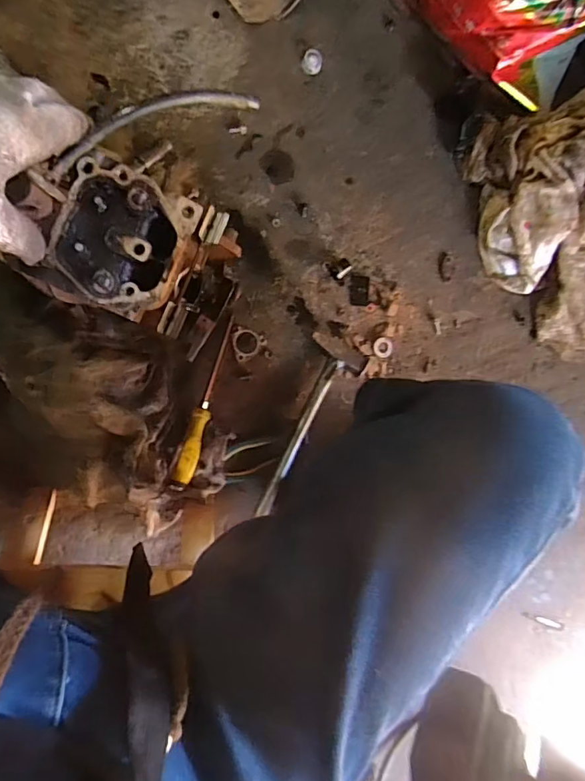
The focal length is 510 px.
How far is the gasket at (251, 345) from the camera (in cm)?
72.8
